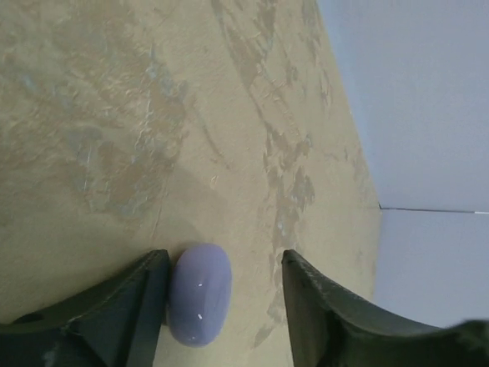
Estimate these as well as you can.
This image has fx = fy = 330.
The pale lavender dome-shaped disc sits 1.4 centimetres from the gripper's fingertips.
